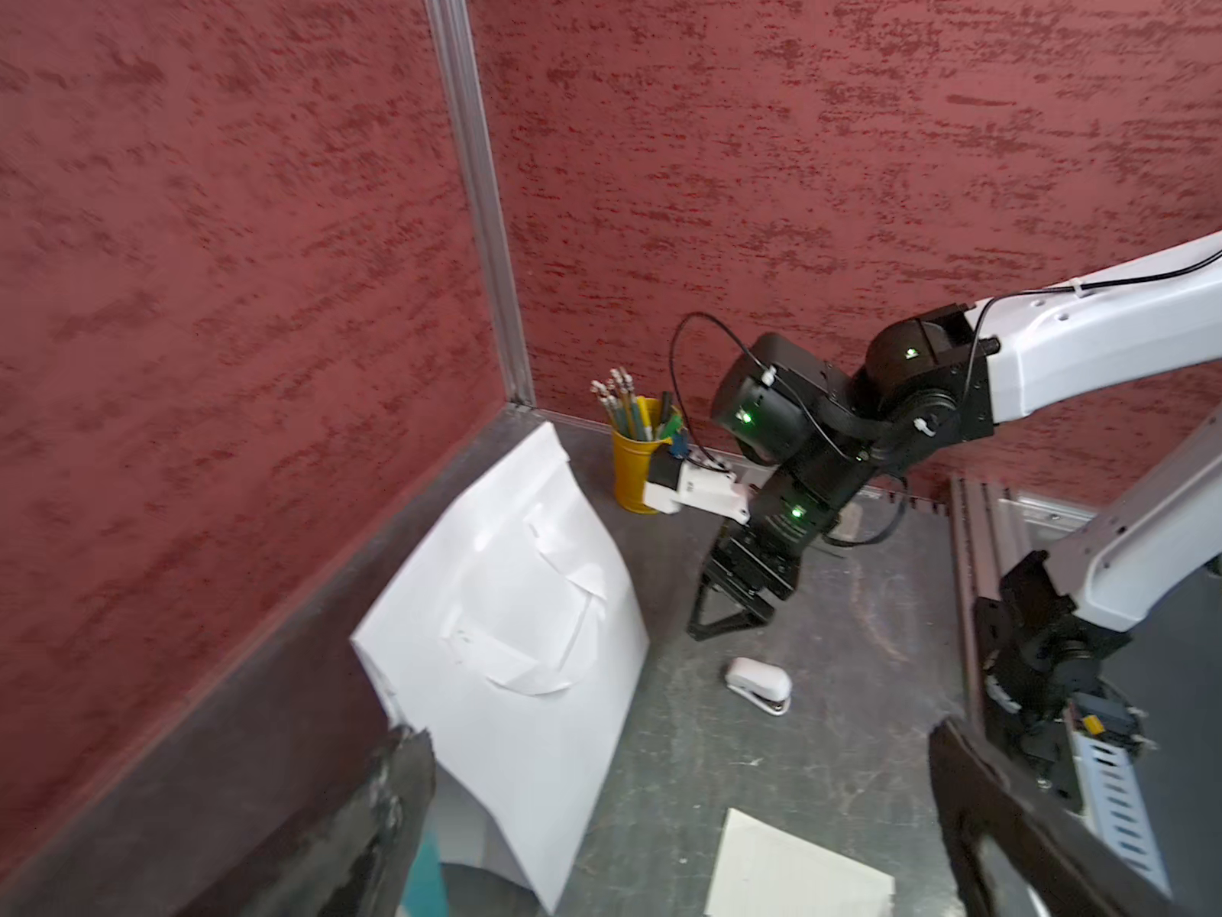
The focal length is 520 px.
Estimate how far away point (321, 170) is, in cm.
53.2
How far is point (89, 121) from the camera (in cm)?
36.6
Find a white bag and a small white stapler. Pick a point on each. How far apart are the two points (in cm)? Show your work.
White bag: pixel (500, 638), depth: about 36.2 cm
Small white stapler: pixel (754, 679), depth: about 49.4 cm
Gap in the image plane: about 21.5 cm
Depth gap = 49.4 - 36.2 = 13.2 cm
Distance = sqrt(gap in the image plane^2 + depth gap^2) = sqrt(21.5^2 + 13.2^2) = 25.2 cm
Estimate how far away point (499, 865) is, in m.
0.391
